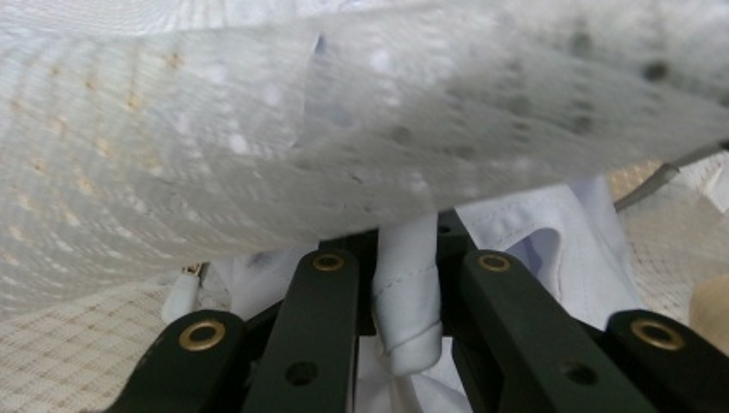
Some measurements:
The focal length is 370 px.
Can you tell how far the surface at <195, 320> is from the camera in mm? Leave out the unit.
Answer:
60
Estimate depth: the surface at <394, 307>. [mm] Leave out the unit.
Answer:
72
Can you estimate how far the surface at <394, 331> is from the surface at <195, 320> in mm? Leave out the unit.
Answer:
35
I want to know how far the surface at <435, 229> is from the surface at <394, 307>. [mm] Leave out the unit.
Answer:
18
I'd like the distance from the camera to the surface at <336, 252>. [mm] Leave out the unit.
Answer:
77
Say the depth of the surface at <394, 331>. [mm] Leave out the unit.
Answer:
71
